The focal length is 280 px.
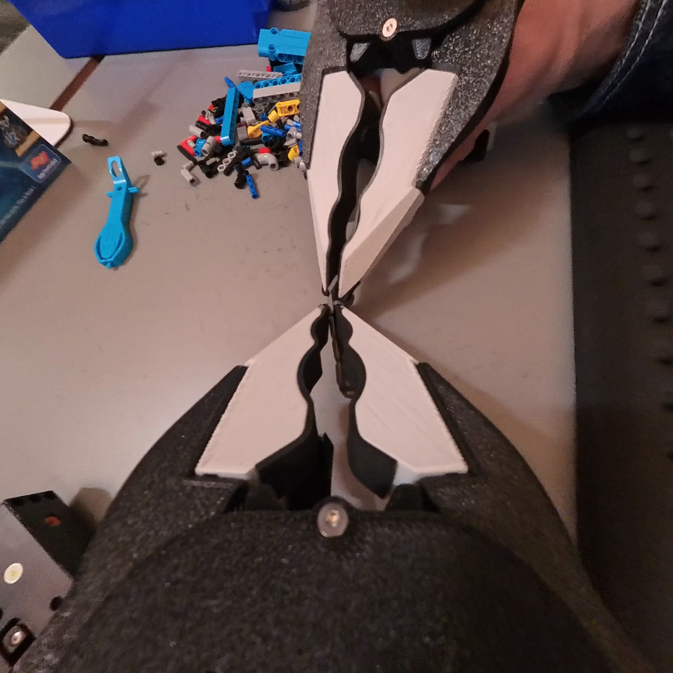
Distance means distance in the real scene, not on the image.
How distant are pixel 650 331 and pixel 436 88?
0.497 feet

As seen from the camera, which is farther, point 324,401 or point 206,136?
point 206,136

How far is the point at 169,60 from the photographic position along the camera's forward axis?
0.322m

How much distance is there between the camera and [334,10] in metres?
0.122

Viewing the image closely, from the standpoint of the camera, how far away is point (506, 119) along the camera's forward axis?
0.230 meters

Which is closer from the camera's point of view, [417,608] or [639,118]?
[417,608]

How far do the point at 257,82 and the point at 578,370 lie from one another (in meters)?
0.325

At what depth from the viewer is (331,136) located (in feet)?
0.444

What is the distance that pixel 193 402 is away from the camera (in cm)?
17.7

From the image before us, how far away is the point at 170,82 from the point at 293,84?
170 mm

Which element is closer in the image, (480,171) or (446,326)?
(446,326)

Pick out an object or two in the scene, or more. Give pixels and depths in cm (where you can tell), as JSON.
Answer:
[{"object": "dark grey track chain", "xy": [338, 353]}, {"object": "grey worktop", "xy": [218, 327], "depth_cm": 19.3}]

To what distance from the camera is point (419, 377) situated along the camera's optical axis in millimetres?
90

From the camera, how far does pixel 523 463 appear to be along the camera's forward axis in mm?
65

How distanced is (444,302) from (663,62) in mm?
176

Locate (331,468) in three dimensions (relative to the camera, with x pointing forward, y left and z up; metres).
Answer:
(0.153, 0.003, -0.072)

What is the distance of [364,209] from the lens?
0.434 feet

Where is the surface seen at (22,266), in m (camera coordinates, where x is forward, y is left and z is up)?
(0.235, 0.262, 0.058)
